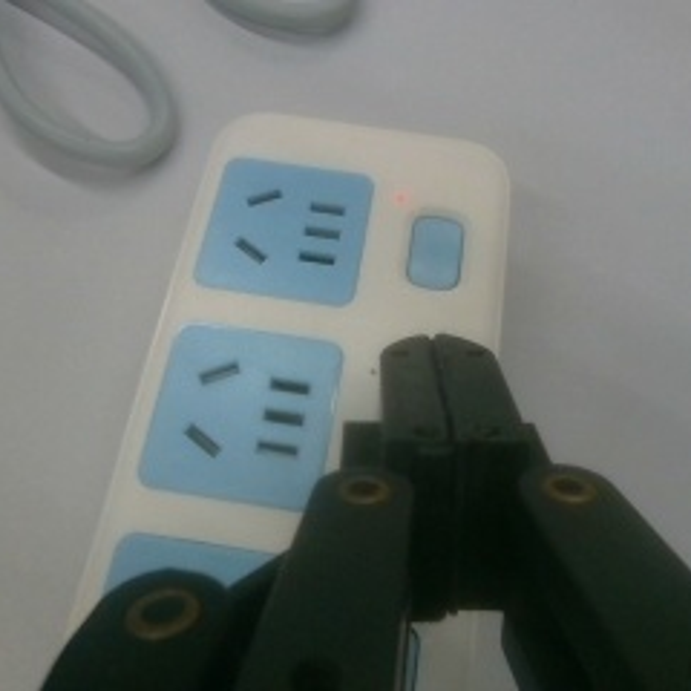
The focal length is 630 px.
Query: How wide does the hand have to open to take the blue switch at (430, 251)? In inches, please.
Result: 0.5 in
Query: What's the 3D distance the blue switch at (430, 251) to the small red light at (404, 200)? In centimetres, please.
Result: 1.4 cm
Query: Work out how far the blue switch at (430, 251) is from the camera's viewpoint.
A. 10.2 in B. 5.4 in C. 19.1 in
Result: B. 5.4 in
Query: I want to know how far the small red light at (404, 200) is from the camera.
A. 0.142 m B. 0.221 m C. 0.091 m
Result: A. 0.142 m
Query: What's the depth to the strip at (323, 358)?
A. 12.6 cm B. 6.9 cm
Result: A. 12.6 cm
